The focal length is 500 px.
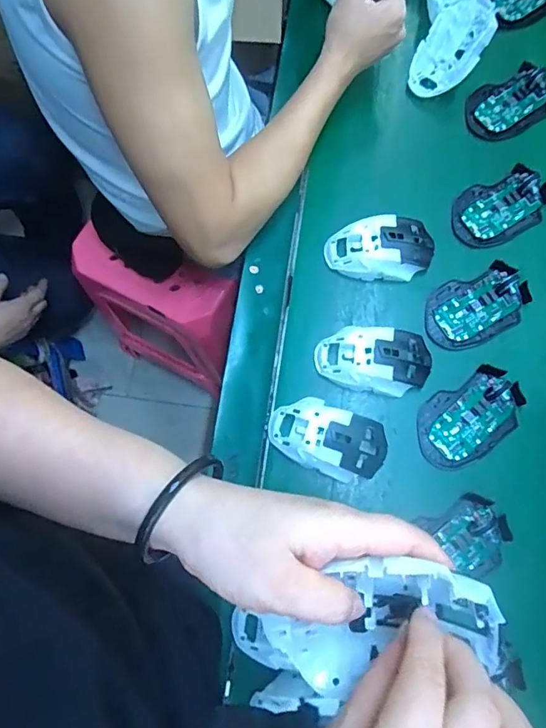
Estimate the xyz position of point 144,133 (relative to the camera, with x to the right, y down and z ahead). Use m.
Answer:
(-0.111, -0.201, 0.436)

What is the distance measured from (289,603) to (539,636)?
35.2 cm

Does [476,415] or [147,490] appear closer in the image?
[147,490]

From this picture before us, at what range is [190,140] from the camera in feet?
1.424

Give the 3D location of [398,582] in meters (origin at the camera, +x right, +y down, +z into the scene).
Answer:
(0.067, 0.117, 0.271)

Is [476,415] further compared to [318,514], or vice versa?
[476,415]

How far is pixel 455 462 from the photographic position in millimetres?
498

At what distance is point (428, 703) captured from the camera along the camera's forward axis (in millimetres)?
201

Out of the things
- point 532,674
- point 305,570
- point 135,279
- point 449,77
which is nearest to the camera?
point 305,570

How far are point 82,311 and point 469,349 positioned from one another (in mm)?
940

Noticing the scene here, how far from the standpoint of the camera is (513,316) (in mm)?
525

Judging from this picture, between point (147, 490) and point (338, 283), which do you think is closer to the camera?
point (147, 490)

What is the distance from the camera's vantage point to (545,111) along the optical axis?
1.903 ft

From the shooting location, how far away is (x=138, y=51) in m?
0.404

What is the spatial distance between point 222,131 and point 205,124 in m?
0.245

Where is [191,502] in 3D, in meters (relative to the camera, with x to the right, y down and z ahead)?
(-0.038, 0.065, 0.244)

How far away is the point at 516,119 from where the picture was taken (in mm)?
578

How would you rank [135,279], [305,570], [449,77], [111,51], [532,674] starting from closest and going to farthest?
1. [305,570]
2. [111,51]
3. [532,674]
4. [449,77]
5. [135,279]

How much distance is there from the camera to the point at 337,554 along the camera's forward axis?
0.818ft

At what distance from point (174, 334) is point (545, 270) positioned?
0.605 meters

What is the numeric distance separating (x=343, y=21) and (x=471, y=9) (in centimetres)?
19.0

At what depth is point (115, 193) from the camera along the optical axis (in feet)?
2.122

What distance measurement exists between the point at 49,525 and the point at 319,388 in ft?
0.995
